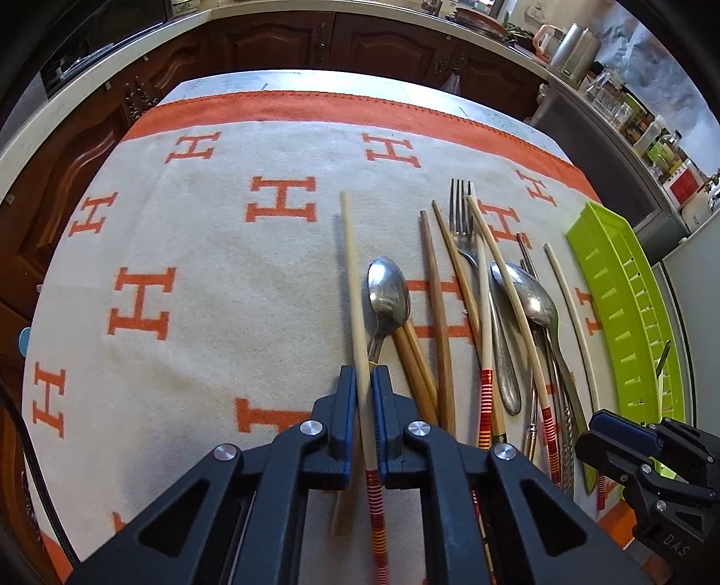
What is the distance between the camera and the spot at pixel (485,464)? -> roughly 6.6 cm
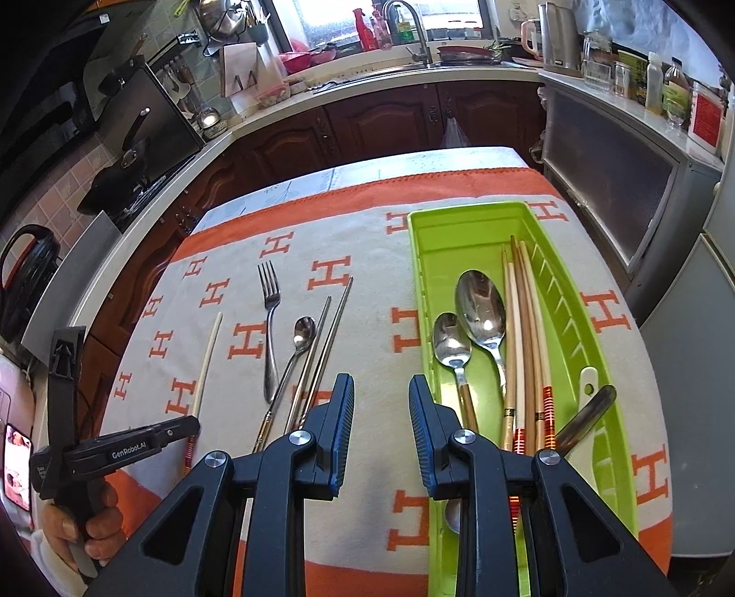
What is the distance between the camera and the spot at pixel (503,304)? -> roughly 20.6 cm
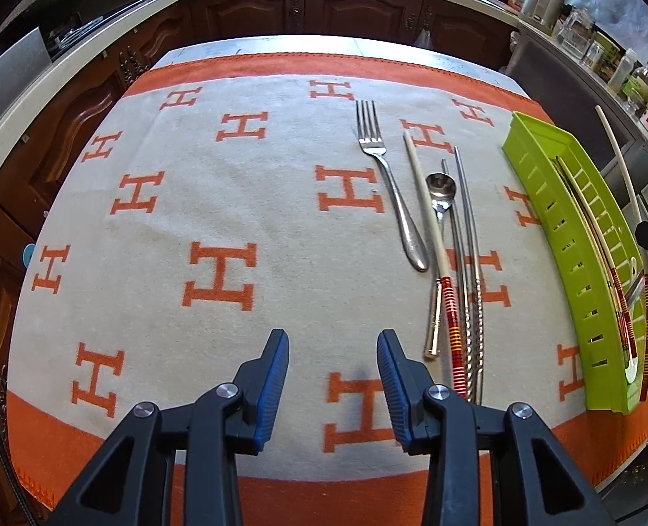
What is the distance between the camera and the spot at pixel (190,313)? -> roughly 15.7 cm
